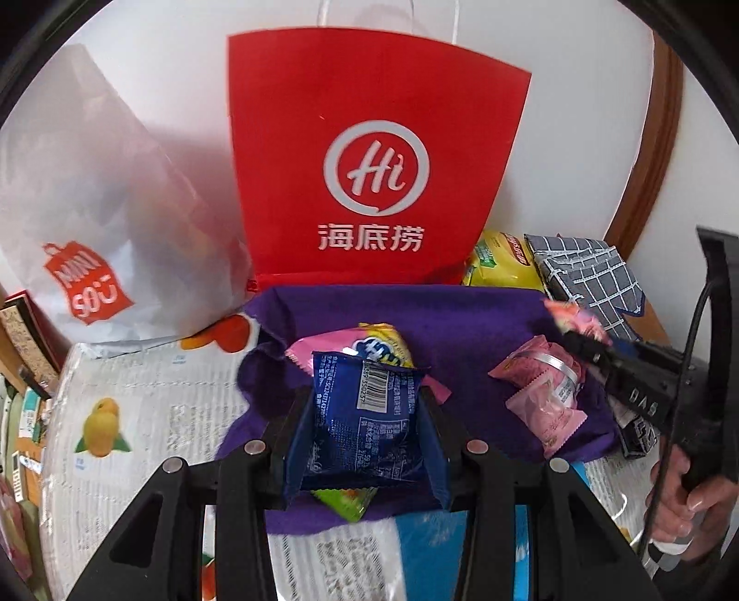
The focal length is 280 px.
Work out how far the spot at (330, 280) is from the camera's viewpoint. Roughly is fine. Use a full sentence.
The spot at (330, 280) has a depth from the camera of 11 inches.
Determine the distance from the spot at (330, 280) to the purple cloth at (462, 319). Roughly is fine. Use a full sentence.
The direct distance between the spot at (330, 280) and the purple cloth at (462, 319) works out to 6 inches.
What's the camera's distance to the red paper bag at (370, 157)? Roughly is fine. Use a full sentence.
The z-distance from the camera to the red paper bag at (370, 157) is 8 inches.
please estimate depth for the blue foil snack packet at (365, 416)
Roughly is fine. Use a full sentence.
The scene depth at the blue foil snack packet at (365, 416) is 4 inches.
From this vantage point, how far off is the purple cloth at (462, 319)? Roughly is fine. Use a full sentence.
From the lens, the purple cloth at (462, 319) is about 12 inches away.
So how far away from us is the spot at (340, 95) in this picture? Roughly is fine. Use a full sentence.
The camera sees the spot at (340, 95) at a depth of 6 inches.
what depth is the spot at (556, 147) at
Roughly is fine. Use a full sentence.
Along the camera's viewing axis, the spot at (556, 147) is 12 inches out.
How far away from the viewer does the spot at (370, 485) sit? Roughly is fine. Use a full sentence.
Along the camera's viewing axis, the spot at (370, 485) is 4 inches out.
